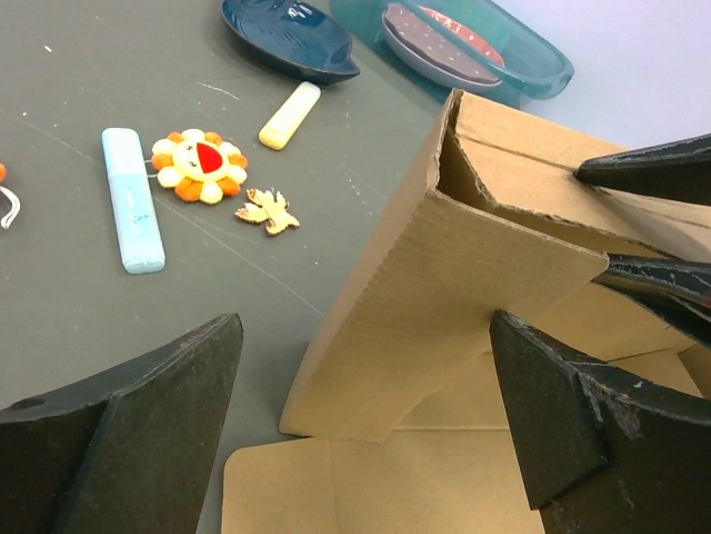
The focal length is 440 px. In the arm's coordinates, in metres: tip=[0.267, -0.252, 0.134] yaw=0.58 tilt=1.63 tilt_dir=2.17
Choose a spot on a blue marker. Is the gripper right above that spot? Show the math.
Blue marker: at (134, 210)
Spot straight below the gripper: (363, 323)
Gap right in the image ≈ -0.119 m
Gap up in the image ≈ 0.122 m
Image right, in the arm's axes = (cos(yaw), sin(yaw)) = (cos(0.58), sin(0.58)) = (0.836, 0.548)
Image up, in the arm's axes = (-sin(yaw), cos(yaw)) = (-0.548, 0.836)
Move = gap right × image right + gap up × image up = -0.119 × (0.836, 0.548) + 0.122 × (-0.548, 0.836) = (-0.166, 0.037) m
Goal = tip + move = (0.267, -0.252) + (-0.166, 0.037) = (0.101, -0.215) m
Length of the move = √((-0.166)² + 0.037²) = 0.170 m
Lined up (within 0.02 m)? 0.170 ≥ 0.02, so no
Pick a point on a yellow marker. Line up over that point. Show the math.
Yellow marker: at (290, 116)
Spot straight below the gripper: (363, 323)
Gap right in the image ≈ -0.041 m
Gap up in the image ≈ 0.288 m
Image right, in the arm's axes = (cos(yaw), sin(yaw)) = (cos(0.58), sin(0.58)) = (0.836, 0.548)
Image up, in the arm's axes = (-sin(yaw), cos(yaw)) = (-0.548, 0.836)
Move = gap right × image right + gap up × image up = -0.041 × (0.836, 0.548) + 0.288 × (-0.548, 0.836) = (-0.192, 0.218) m
Goal = tip + move = (0.267, -0.252) + (-0.192, 0.218) = (0.075, -0.034) m
Length of the move = √((-0.192)² + 0.218²) = 0.290 m
Lined up before moving (within 0.02 m)? 0.290 ≥ 0.02, so no
